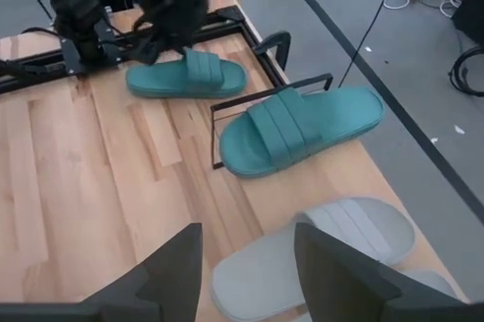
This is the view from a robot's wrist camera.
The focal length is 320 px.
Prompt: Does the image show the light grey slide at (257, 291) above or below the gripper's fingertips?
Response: In the image, the light grey slide at (257, 291) is below the gripper's fingertips.

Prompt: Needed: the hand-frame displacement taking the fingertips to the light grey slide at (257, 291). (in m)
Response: You'd move 0.026 meters to the right, 0.181 meters down and 0.187 meters forward.

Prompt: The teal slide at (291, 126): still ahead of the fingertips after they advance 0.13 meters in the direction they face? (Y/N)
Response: Y

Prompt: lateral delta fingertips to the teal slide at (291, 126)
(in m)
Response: Probably 0.078 meters to the right.

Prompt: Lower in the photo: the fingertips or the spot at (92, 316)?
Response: The spot at (92, 316) is lower in the photo.

